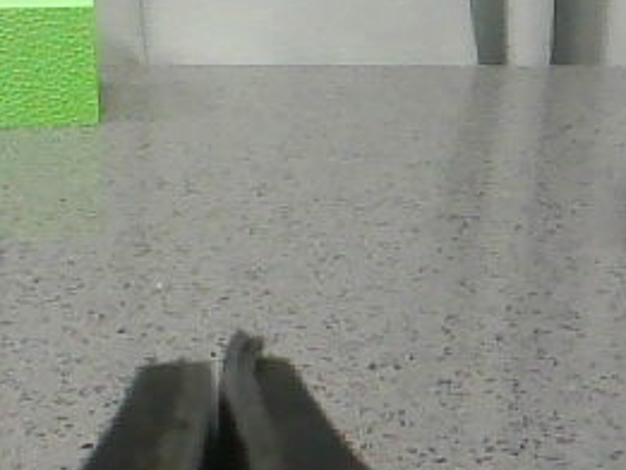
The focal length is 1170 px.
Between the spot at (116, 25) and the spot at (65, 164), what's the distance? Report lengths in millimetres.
Close to 186 millimetres.
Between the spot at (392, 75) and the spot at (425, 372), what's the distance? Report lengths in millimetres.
Close to 348 millimetres.
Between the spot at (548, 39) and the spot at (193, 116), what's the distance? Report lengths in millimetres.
Close to 239 millimetres.
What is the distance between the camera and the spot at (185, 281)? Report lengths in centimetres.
The spot at (185, 281) sits about 40.5 centimetres away.
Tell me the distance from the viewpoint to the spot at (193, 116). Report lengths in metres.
0.591 metres.
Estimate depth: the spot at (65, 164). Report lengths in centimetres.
Depth: 52.1 centimetres.
